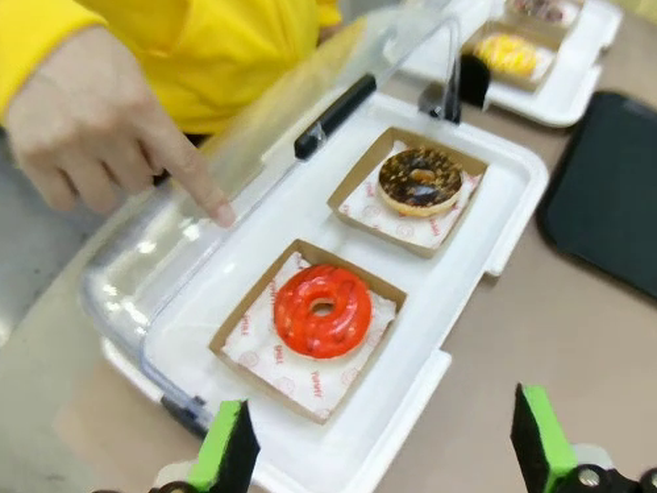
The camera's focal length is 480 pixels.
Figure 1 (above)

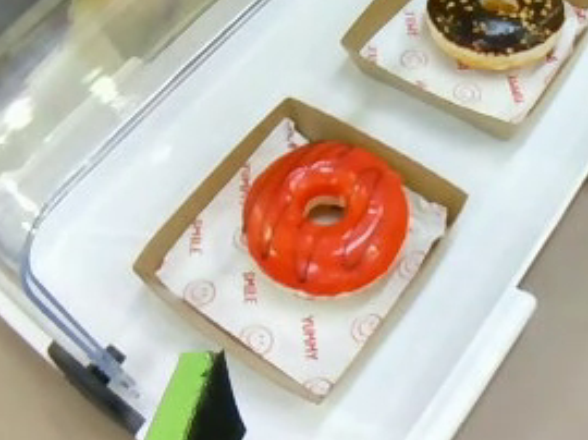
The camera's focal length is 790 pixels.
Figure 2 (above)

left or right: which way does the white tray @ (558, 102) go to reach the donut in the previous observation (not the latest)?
Left

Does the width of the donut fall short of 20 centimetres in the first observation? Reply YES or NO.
YES

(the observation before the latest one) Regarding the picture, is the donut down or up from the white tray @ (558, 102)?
Down

